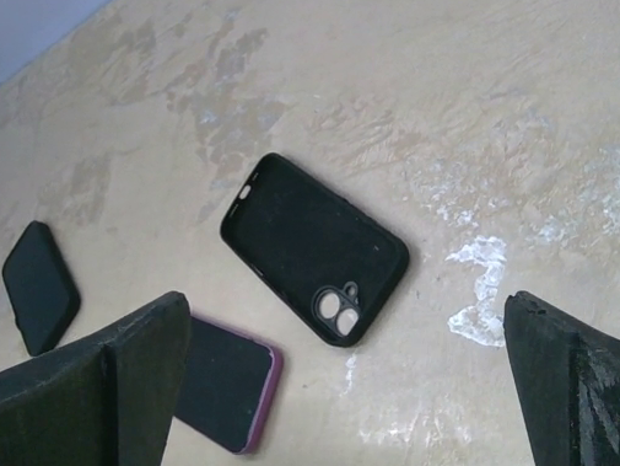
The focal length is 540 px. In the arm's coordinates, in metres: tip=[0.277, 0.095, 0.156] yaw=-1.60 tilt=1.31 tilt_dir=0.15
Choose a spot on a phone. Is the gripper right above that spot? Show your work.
Phone: at (232, 374)
Going straight down, the gripper lands at: (518, 365)
Offset right in the image ≈ -0.185 m
Offset up in the image ≈ 0.009 m
Image right, in the arm's axes = (cos(yaw), sin(yaw)) = (cos(-1.60), sin(-1.60)) = (-0.029, -1.000)
Image up, in the arm's axes = (-sin(yaw), cos(yaw)) = (1.000, -0.029)
Move = offset right · image right + offset up · image up = -0.185 · (-0.029, -1.000) + 0.009 · (1.000, -0.029) = (0.014, 0.185) m
Target = tip + move = (0.277, 0.095) + (0.014, 0.185) = (0.291, 0.280) m
Distance to move = √(0.014² + 0.185²) = 0.186 m
Lined up (within 0.02 m)? 0.186 ≥ 0.02, so no
